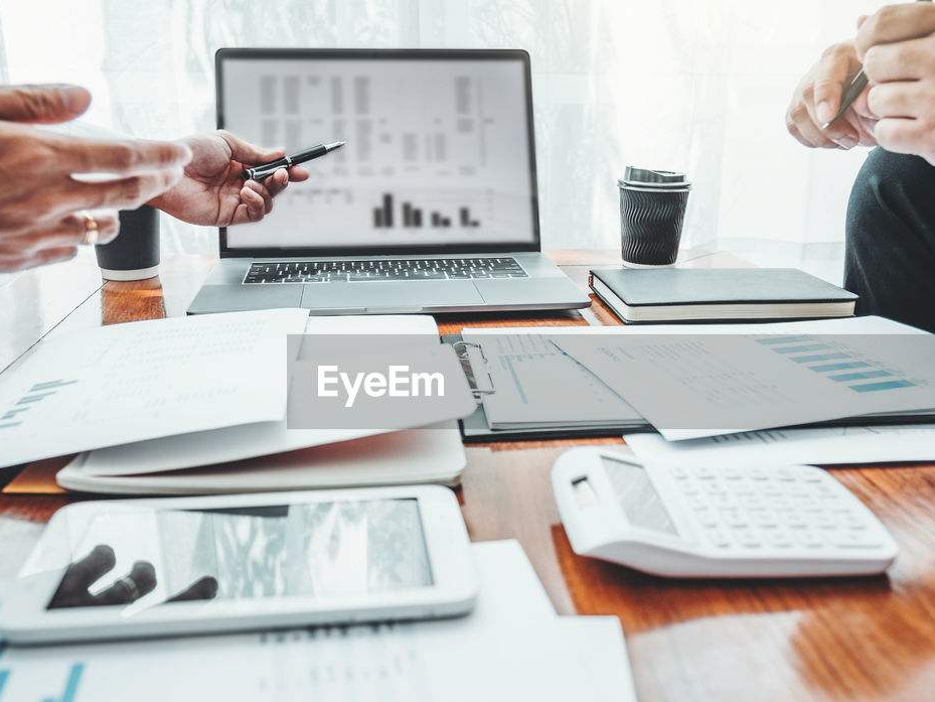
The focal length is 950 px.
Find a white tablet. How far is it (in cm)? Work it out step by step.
Position in the image: (241, 563)
Endpoints: (13, 586), (469, 544)
Span in pixels = √((469 - 13)² + (586 - 544)²) = 458 px
True span ≈ 18.7 cm
Depth = focal length · true span / span in pixels = 950 · 18.7 / 458 = 38.8 cm
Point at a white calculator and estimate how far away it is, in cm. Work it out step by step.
Position in the image: (715, 520)
Endpoints: (558, 499), (895, 545)
Span in pixels = √((895 - 558)² + (545 - 499)²) = 340 px
True span ≈ 14.9 cm
Depth = focal length · true span / span in pixels = 950 · 14.9 / 340 = 41.6 cm
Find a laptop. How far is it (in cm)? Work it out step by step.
Position in the image: (391, 184)
Endpoints: (220, 126), (536, 212)
Span in pixels = √((536 - 220)² + (212 - 126)²) = 327 px
True span ≈ 32.0 cm
Depth = focal length · true span / span in pixels = 950 · 32.0 / 327 = 93.0 cm
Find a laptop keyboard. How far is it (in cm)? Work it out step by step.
Position in the image: (382, 269)
Endpoints: (244, 279), (524, 269)
Span in pixels = √((524 - 244)² + (279 - 269)²) = 280 px
True span ≈ 25.4 cm
Depth = focal length · true span / span in pixels = 950 · 25.4 / 280 = 86.2 cm
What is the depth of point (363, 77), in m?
0.926
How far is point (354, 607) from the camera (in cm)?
36.1
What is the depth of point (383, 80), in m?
0.928
